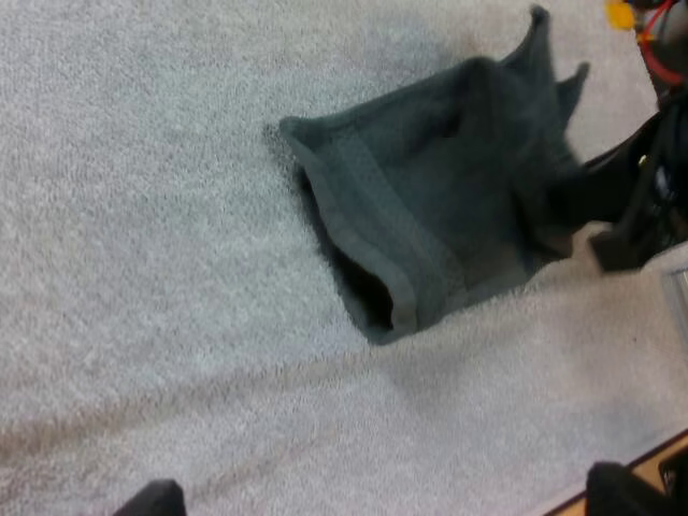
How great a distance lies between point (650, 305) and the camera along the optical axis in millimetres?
527

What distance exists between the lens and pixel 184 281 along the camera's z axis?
331mm

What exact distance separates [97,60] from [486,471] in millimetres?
319

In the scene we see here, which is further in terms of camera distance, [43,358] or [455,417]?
[455,417]

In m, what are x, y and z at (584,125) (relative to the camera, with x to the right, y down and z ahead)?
(0.179, -0.115, 0.522)

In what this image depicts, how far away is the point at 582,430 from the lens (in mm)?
456

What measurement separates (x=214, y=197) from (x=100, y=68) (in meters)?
0.083

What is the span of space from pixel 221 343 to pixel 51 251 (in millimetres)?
91

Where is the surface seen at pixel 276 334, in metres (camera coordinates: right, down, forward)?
(-0.044, 0.035, 0.352)

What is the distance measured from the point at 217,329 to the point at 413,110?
18.8 cm

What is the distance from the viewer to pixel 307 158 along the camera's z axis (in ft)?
1.224

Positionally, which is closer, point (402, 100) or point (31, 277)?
point (31, 277)

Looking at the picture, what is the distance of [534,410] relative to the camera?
437 mm

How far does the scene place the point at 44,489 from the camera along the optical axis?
0.283 m

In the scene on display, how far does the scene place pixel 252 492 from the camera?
12.92 inches

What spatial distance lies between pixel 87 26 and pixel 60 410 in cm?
18.9

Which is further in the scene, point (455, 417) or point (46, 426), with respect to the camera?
point (455, 417)

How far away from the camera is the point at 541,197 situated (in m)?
0.426

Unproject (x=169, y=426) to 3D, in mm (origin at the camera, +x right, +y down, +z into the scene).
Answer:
(-90, 75, 314)

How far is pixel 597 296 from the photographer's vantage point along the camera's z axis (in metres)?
0.495
